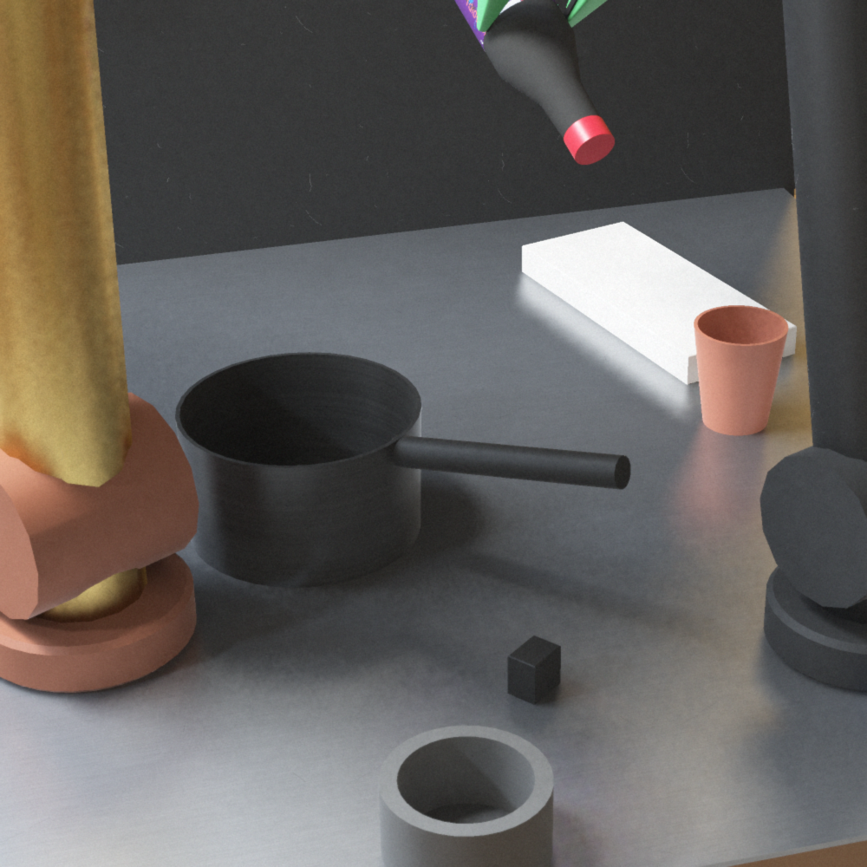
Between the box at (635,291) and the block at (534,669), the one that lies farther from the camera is the box.
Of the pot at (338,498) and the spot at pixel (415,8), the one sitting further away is the spot at pixel (415,8).
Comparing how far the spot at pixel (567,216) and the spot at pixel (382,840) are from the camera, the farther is the spot at pixel (567,216).
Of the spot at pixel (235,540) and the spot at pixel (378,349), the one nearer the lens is the spot at pixel (235,540).
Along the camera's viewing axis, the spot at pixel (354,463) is 1.32 m out.
